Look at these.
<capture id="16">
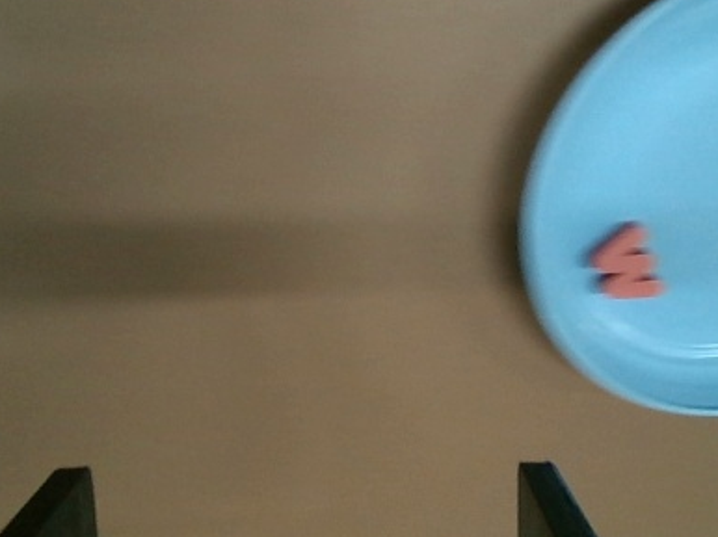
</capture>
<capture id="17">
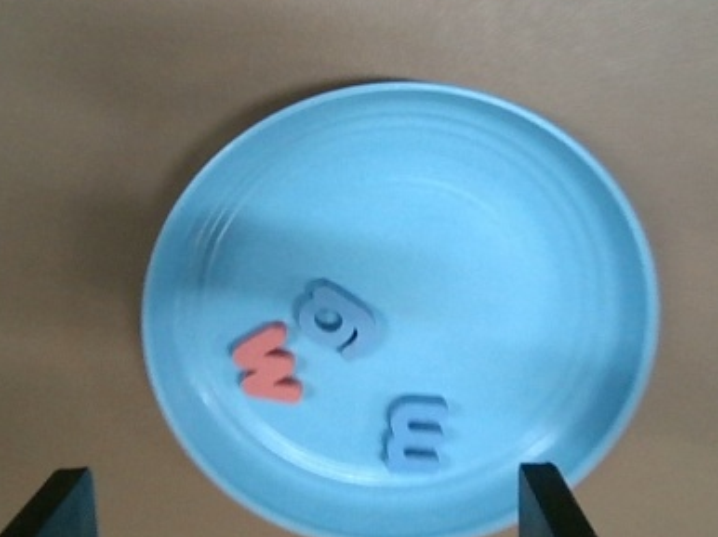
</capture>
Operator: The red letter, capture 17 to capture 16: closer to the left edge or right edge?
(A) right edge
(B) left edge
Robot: A
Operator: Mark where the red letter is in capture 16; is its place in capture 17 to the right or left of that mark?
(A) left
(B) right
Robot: A
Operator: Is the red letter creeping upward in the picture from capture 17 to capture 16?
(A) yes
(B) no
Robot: A
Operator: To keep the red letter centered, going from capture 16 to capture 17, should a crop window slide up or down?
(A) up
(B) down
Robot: B
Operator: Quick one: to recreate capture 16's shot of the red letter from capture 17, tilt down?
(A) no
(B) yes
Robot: B
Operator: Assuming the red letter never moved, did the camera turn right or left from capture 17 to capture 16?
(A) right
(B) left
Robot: B
